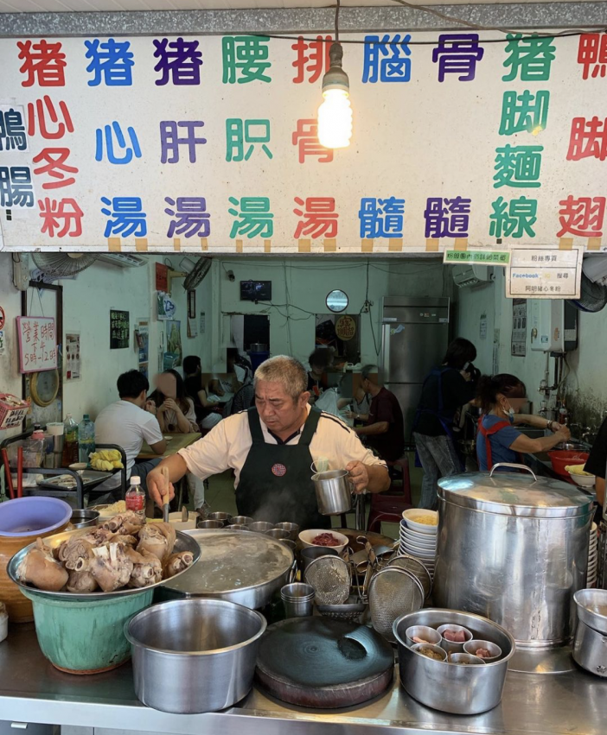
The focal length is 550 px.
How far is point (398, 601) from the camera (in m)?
1.69
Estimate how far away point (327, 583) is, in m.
1.82
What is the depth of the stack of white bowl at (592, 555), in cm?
191.4
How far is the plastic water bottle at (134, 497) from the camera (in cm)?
213.7
